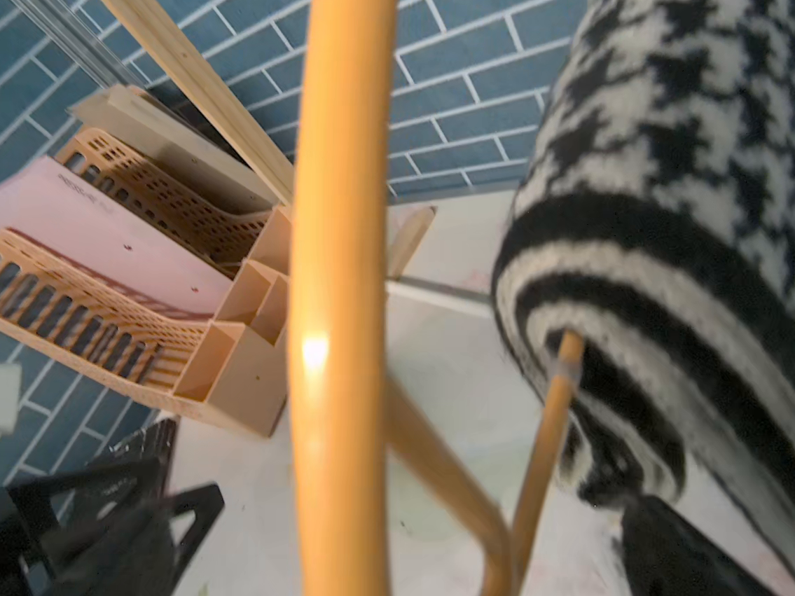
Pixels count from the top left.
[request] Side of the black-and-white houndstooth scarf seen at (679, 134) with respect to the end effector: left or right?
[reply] My answer: right.
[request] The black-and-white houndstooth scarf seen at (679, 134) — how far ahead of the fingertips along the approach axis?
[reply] 5.6 cm more.
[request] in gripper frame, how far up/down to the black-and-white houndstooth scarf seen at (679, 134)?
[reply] The gripper should go 5.9 cm up.
